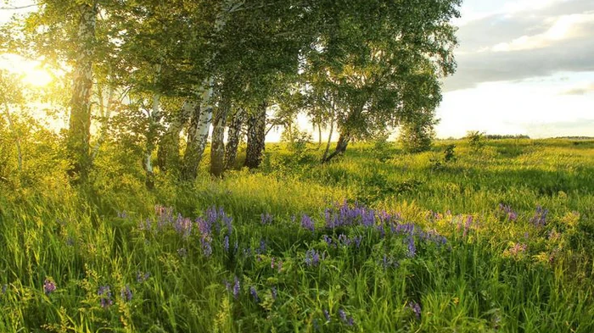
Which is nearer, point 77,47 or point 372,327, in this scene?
point 372,327

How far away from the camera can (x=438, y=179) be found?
37.4 ft

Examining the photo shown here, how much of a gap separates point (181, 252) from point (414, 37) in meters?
17.9

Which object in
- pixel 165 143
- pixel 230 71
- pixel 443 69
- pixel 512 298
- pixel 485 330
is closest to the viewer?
pixel 485 330

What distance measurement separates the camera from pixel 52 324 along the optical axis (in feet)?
10.3

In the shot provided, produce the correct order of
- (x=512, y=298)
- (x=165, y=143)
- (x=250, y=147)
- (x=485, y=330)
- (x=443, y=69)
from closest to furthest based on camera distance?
(x=485, y=330)
(x=512, y=298)
(x=165, y=143)
(x=250, y=147)
(x=443, y=69)

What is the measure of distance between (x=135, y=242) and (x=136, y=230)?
0.15m

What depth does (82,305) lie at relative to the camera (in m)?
3.27

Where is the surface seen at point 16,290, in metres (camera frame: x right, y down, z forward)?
(-2.23, 0.98, 3.26)

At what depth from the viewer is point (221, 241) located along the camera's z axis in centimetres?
433

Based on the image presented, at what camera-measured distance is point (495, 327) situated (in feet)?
9.48

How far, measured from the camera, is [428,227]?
4855 millimetres

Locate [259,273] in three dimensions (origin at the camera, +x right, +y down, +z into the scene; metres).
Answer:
(-0.34, 0.97, 3.73)

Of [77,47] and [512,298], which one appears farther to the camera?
[77,47]

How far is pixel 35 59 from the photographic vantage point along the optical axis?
1235 cm

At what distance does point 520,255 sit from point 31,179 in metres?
8.00

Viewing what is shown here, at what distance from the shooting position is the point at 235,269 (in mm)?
3602

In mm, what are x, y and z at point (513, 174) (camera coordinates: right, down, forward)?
(6692, 262, 12664)

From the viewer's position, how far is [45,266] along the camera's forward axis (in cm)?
401

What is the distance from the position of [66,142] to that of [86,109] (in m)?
3.23

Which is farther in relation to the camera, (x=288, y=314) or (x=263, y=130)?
(x=263, y=130)

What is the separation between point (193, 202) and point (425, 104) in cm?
2098

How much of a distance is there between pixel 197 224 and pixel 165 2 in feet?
26.3
